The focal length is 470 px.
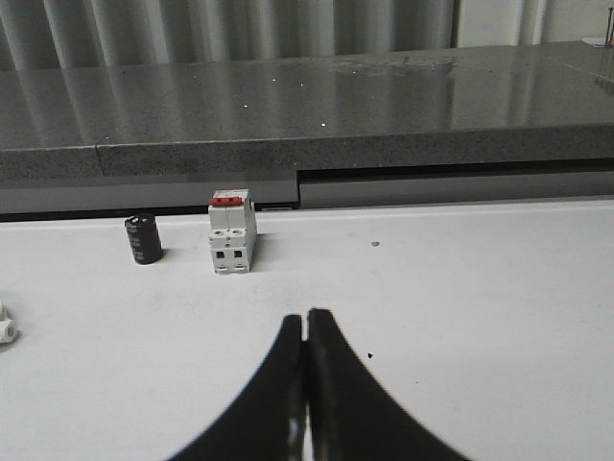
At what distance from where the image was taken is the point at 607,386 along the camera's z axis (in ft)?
1.066

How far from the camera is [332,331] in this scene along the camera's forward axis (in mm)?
101

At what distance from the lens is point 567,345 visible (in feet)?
1.188

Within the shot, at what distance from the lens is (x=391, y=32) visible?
98.2cm

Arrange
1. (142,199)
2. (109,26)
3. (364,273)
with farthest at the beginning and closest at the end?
(109,26) → (142,199) → (364,273)

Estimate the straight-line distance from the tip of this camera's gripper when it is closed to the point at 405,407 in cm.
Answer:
23.3

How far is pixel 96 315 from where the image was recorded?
0.427 m

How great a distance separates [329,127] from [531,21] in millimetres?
693

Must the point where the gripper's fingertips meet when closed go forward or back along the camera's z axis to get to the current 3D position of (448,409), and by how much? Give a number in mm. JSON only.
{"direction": "forward", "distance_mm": 200}

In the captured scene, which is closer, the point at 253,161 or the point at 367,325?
the point at 367,325

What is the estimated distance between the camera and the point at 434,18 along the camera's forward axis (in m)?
0.986

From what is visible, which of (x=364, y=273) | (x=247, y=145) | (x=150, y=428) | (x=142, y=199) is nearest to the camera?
(x=150, y=428)

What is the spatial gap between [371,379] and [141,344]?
34.7 centimetres

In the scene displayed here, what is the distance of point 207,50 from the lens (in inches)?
40.82

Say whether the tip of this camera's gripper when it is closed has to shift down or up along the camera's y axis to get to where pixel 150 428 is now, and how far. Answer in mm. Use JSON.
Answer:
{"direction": "down", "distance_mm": 107}

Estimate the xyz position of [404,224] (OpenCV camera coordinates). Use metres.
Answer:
(0.115, 0.006, 0.542)

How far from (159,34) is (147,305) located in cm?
76.3

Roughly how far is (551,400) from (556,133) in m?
0.312

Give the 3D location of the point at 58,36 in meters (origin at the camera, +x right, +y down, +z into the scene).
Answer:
(-0.523, -0.390, 1.015)

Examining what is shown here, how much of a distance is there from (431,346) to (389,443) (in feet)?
1.066

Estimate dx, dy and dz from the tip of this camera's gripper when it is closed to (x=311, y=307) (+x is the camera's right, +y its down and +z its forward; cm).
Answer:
(0.4, 4.6, 30.2)

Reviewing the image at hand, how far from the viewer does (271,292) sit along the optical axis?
0.442m

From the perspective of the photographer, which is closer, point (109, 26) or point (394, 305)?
point (394, 305)

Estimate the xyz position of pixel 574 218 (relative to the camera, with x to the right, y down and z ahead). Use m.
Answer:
(0.301, -0.001, 0.531)

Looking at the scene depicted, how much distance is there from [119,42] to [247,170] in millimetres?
670

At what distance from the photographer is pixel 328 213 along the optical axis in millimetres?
576

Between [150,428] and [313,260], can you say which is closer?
[150,428]
